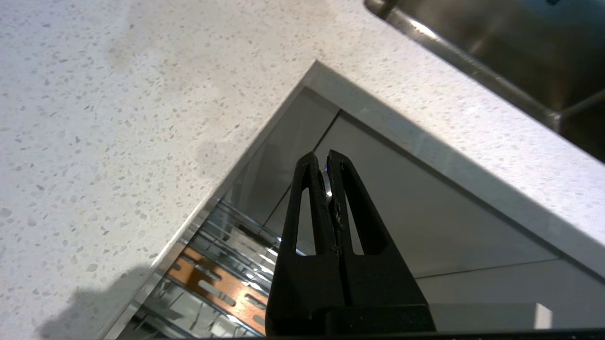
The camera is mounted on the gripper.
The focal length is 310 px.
the spot at pixel <541, 255> observed depth (inches) = 15
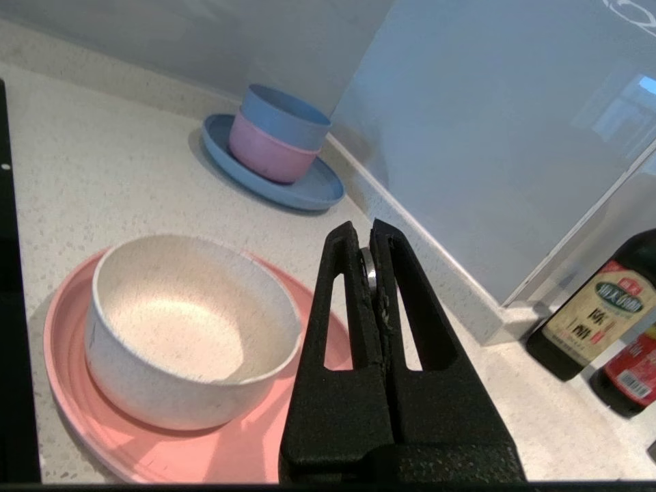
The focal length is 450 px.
the spot at pixel <250, 312> observed depth (inches) = 12
